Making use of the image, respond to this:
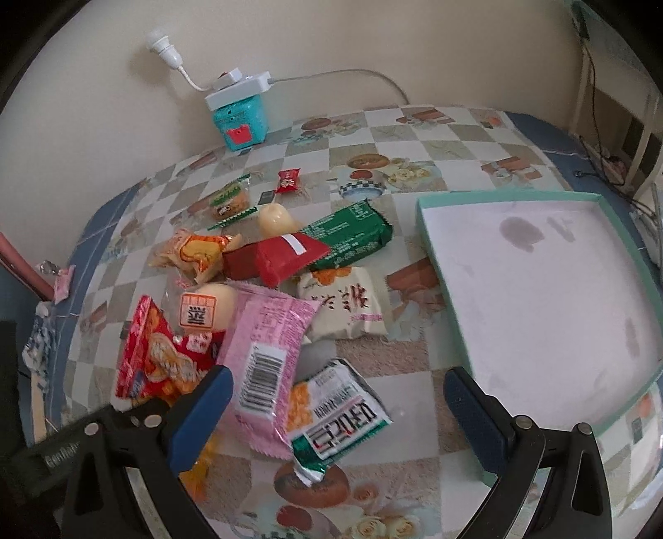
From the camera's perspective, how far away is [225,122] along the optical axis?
1.081ft

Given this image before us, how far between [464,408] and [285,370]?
9.4cm

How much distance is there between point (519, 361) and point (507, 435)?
12.5 cm

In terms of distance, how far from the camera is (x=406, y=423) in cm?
15.0

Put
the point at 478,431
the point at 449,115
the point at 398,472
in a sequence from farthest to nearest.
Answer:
1. the point at 449,115
2. the point at 398,472
3. the point at 478,431

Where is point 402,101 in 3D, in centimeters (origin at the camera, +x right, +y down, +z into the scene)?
(12.8, -36.9, 38.1)

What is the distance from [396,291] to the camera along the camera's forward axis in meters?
0.199

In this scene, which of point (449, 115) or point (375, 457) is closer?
point (375, 457)

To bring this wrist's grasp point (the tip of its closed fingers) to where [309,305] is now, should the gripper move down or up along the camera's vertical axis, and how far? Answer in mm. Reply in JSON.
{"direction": "up", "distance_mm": 28}

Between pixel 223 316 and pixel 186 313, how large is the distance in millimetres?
30

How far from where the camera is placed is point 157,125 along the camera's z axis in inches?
14.01

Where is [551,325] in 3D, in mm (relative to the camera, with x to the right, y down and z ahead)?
(179, 27, 155)

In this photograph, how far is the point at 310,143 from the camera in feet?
1.133

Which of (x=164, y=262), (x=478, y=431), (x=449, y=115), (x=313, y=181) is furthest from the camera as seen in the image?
(x=449, y=115)

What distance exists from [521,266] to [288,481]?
25.8 centimetres

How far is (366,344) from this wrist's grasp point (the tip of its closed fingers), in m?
0.058

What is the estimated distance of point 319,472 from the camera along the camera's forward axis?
0.420ft

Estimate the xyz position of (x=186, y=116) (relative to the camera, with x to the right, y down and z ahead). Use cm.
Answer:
(-30.3, -35.7, 35.8)

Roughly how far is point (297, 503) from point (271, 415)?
0.271 ft

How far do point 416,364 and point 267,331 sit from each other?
0.104m

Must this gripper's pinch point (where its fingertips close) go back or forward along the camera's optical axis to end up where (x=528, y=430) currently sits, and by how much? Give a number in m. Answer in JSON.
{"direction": "back", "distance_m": 0.074}

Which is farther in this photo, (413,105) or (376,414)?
(413,105)

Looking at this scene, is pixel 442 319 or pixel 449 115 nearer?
pixel 442 319

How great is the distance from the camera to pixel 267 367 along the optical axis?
0.130 meters

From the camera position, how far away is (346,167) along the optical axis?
11.55 inches

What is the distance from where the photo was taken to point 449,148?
0.952ft

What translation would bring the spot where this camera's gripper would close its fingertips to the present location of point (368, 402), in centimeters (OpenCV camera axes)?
(1.8, 2.8, 0.9)
